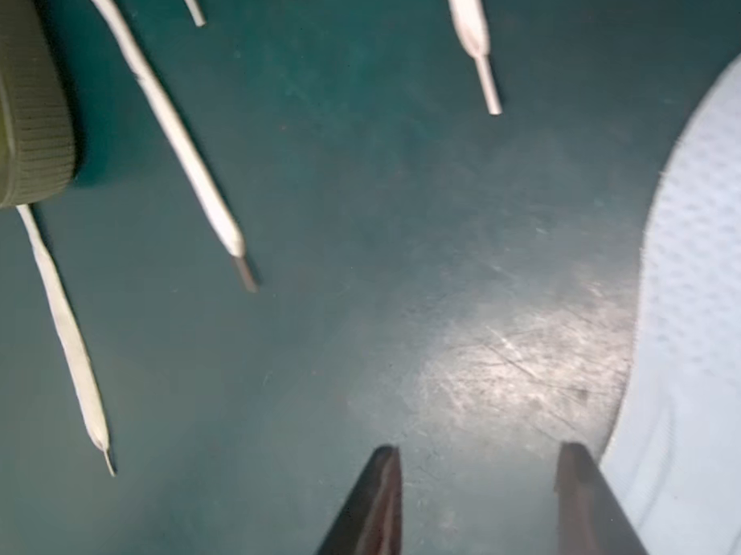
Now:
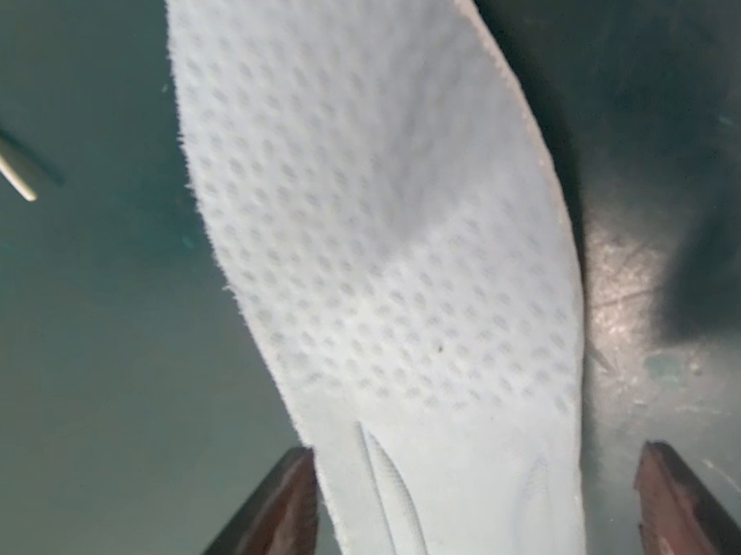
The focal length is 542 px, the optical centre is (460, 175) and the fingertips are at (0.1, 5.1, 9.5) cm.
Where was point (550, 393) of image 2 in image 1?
out of view
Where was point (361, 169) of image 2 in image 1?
out of view
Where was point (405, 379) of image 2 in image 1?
[732, 371]
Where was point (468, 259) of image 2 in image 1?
out of view
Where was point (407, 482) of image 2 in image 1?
[678, 442]
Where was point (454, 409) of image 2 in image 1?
out of view
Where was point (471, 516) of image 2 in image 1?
[717, 488]
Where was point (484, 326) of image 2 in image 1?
out of view
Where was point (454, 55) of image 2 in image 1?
out of view
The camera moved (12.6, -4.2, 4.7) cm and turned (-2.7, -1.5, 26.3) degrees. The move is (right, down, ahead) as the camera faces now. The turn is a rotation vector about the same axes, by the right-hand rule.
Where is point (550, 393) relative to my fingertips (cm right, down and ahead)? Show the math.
In image 1: out of view, so can't triangulate
Depth ≈ 11.6 cm
Right of the camera ≈ 1.9 cm
Down from the camera ≈ 4.4 cm
Offset = (right, down, depth) - fingertips = (1.9, 4.4, 11.6) - (0.1, 5.1, 9.5) = (1.8, -0.7, 2.1) cm
Is that point where the fingertips would close? no
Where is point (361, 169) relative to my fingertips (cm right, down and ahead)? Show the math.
In image 1: out of view, so can't triangulate
Depth ≈ 11.0 cm
Right of the camera = (x - centre x) · depth / focal length = (361 - 460) · 11.0 / 542 = -2.0 cm
Down from the camera = (y - centre y) · depth / focal length = (169 - 175) · 11.0 / 542 = -0.1 cm
Offset = (right, down, depth) - fingertips = (-2.0, -0.1, 11.0) - (0.1, 5.1, 9.5) = (-2.1, -5.2, 1.5) cm
Is that point where the fingertips would close? no
